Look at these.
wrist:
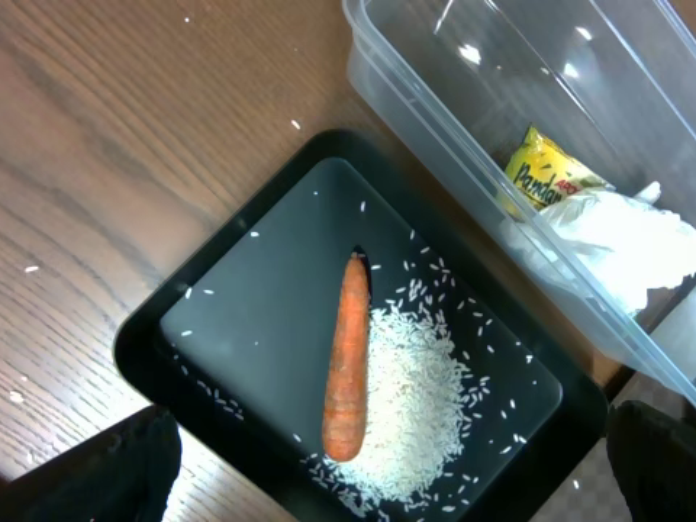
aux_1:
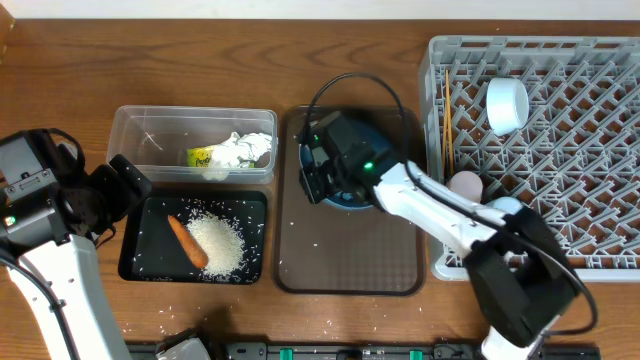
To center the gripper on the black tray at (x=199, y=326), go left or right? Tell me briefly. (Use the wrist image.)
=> Easy: left.
